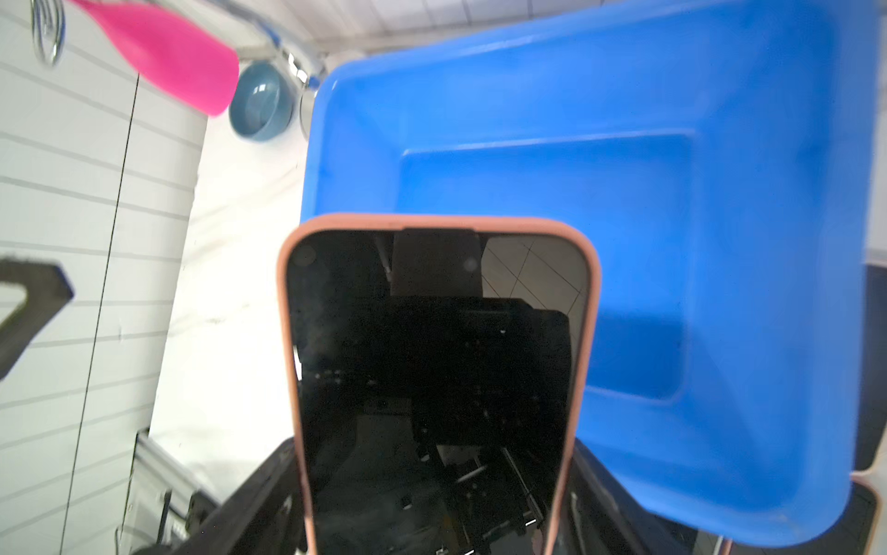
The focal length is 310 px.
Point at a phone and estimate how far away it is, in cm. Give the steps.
Position in the image: (439, 315)
Edges: (290, 385), (584, 385)
Size in the image = 584 − 290 = 294 px
True size ≈ 6.8 cm
Distance from the camera = focal length × true size ÷ size in the image = 310 × 6.8 ÷ 294 = 7.2 cm
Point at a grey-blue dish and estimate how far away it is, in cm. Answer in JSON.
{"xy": [260, 110], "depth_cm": 52.7}
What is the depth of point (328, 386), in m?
0.077
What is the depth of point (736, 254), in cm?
23.3
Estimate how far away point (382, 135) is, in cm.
38.2
